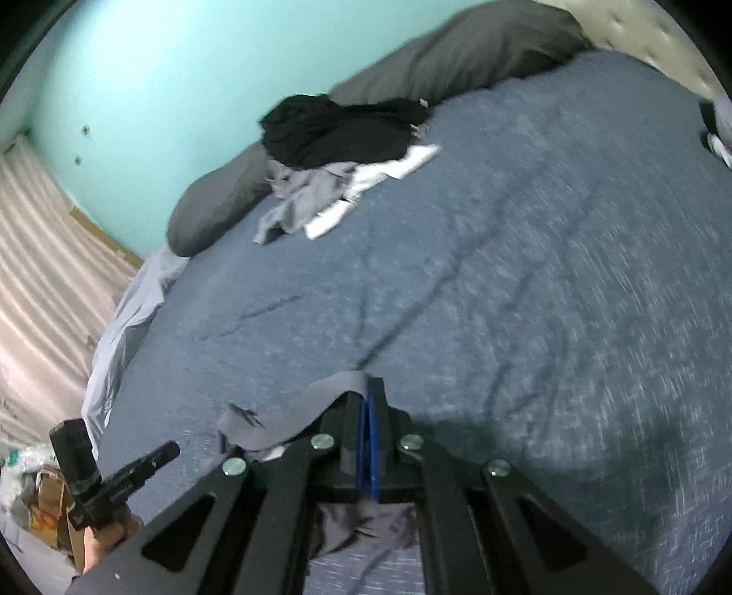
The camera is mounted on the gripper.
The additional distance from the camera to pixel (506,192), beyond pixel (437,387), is 0.07 m.
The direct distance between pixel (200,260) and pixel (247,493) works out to 1.19 m.
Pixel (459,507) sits 0.05 m from the camera.
